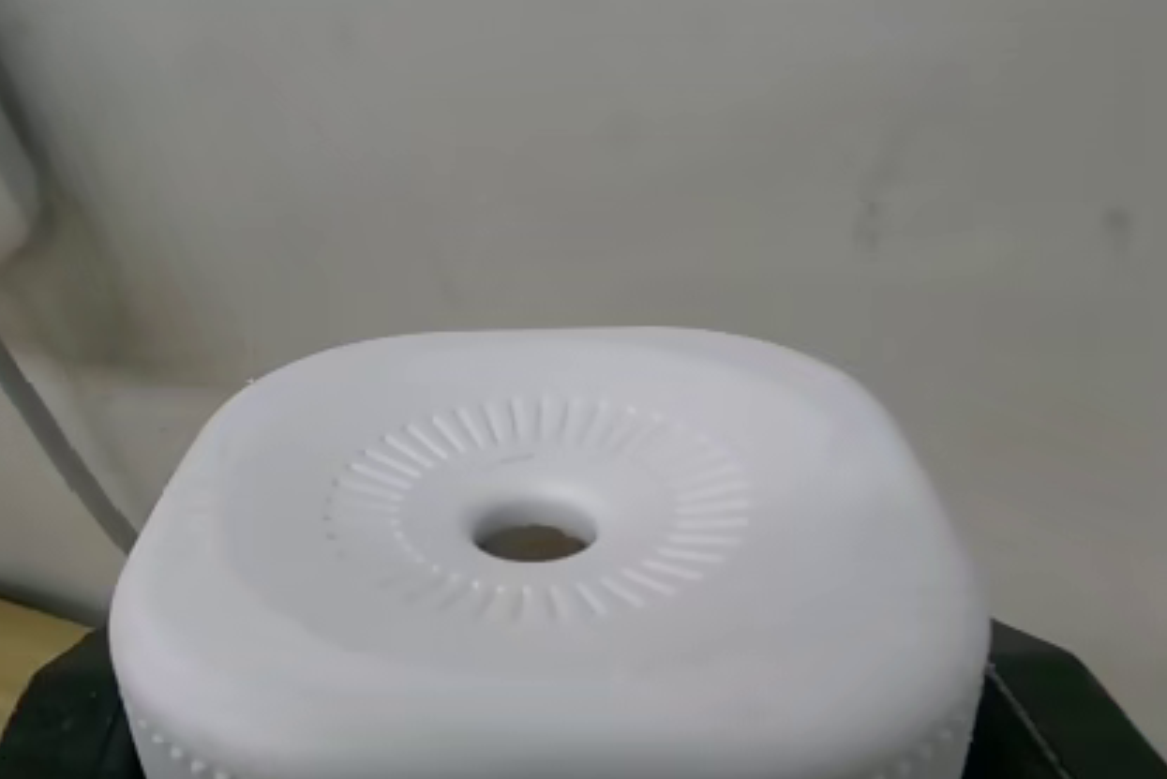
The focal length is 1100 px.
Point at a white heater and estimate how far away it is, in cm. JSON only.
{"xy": [546, 743], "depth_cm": 5.8}
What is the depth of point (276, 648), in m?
0.063
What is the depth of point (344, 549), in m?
0.073
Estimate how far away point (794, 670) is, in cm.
6.0
